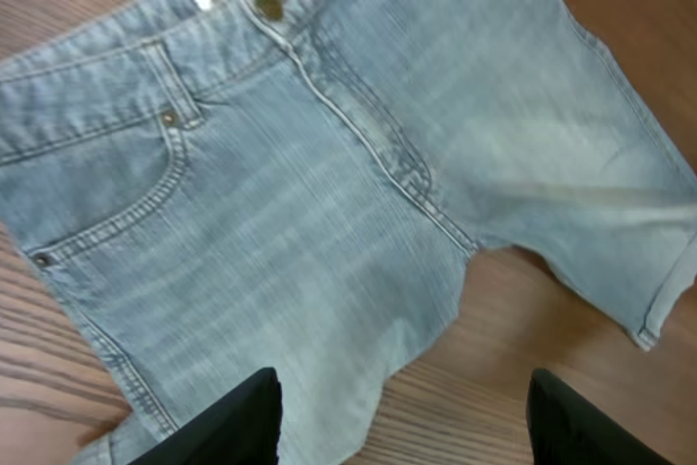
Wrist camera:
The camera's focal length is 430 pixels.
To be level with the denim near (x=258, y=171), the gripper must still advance 210 mm.
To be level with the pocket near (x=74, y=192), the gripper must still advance 168 mm.
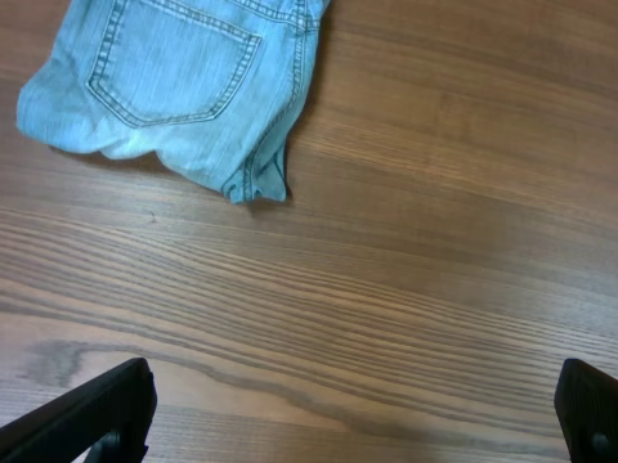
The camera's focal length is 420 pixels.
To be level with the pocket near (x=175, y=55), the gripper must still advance 341 mm.
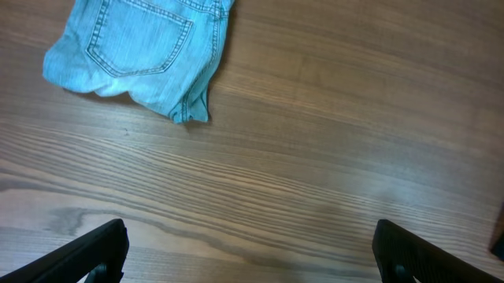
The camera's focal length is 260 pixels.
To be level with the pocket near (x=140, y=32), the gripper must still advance 341 mm.
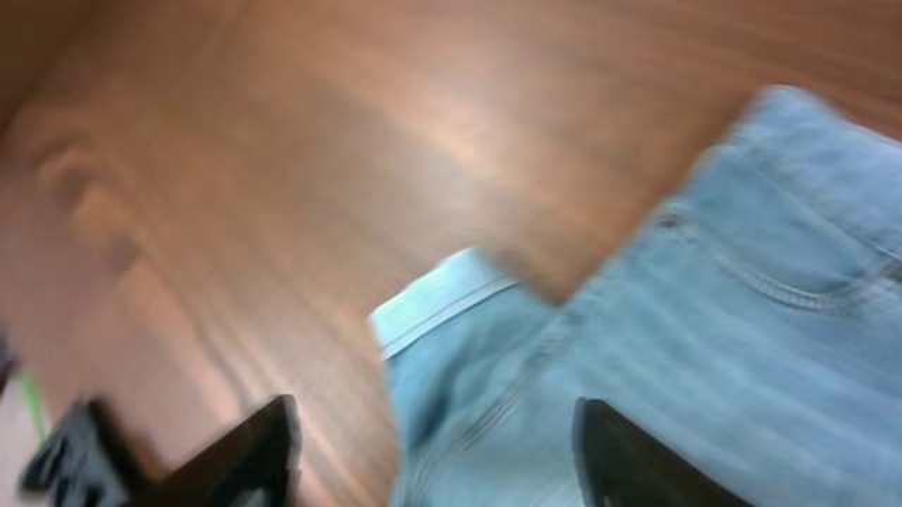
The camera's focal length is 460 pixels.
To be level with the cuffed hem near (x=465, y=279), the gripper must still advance 181 mm.
